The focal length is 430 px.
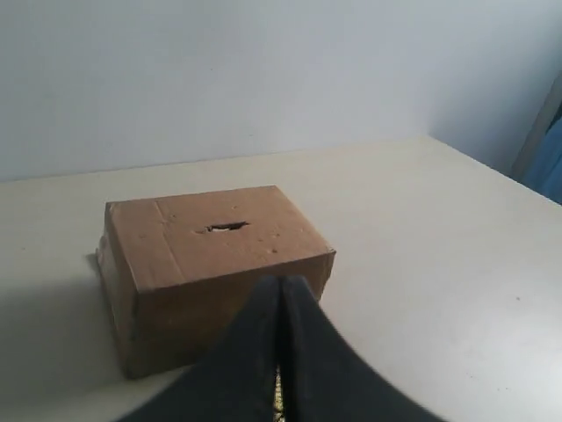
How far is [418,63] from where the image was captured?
0.952m

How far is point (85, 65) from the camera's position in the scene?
59.0 centimetres

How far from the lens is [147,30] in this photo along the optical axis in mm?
609

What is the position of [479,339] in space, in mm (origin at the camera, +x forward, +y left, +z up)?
(506, -232, -172)

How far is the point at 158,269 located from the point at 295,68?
52.8cm

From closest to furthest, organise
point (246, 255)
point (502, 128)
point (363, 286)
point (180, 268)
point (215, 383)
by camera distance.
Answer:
point (215, 383) < point (180, 268) < point (246, 255) < point (363, 286) < point (502, 128)

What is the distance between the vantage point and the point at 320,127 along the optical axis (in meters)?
0.901

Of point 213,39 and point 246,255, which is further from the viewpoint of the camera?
point 213,39

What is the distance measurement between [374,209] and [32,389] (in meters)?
0.537

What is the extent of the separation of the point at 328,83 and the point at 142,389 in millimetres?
641

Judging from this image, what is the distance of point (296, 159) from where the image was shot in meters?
0.856

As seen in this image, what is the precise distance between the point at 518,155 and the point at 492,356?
1139 mm

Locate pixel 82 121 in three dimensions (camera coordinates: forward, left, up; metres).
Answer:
(0.628, 0.285, 0.101)

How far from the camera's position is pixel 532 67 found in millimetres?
1217

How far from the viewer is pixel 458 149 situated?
124.3 cm

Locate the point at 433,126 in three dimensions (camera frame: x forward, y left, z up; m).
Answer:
(1.112, -0.393, 0.167)

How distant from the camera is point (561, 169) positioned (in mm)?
1244

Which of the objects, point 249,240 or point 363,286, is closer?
point 249,240

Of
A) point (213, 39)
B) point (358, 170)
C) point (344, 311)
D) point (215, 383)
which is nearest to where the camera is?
point (215, 383)

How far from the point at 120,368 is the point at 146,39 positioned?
438 millimetres

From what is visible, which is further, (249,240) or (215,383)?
(249,240)

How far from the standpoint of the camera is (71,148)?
2.099ft

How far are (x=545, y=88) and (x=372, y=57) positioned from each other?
2.544 ft
